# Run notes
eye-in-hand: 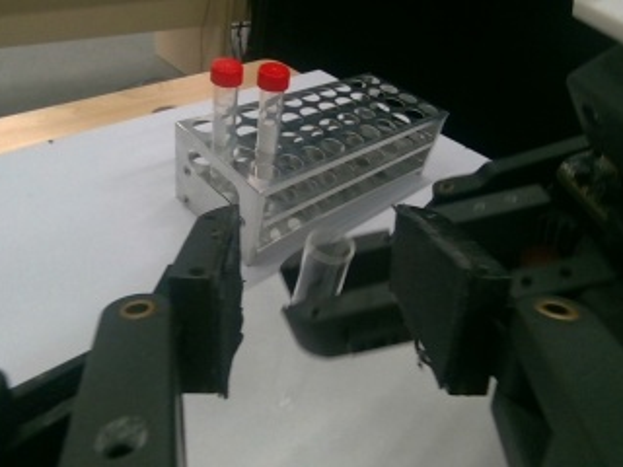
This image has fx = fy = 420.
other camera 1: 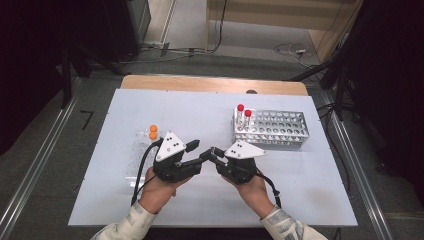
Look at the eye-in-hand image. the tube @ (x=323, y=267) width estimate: 15 mm
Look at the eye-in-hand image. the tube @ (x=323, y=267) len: 24 mm
